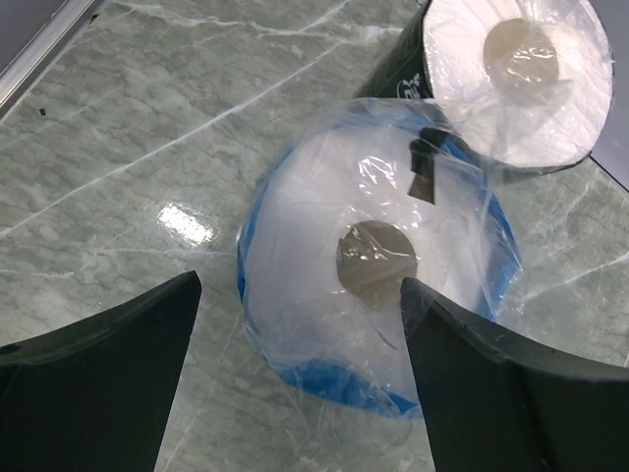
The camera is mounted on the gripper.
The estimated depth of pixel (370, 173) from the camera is 0.139 m.
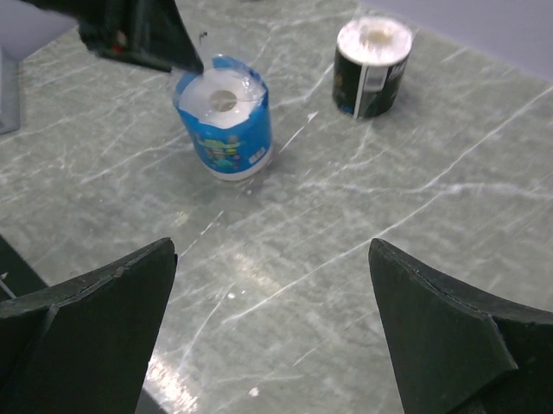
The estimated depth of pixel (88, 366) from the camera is 0.085 m.
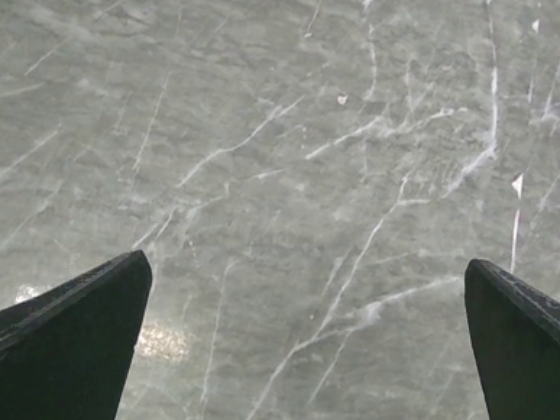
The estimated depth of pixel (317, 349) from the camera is 0.403 m.
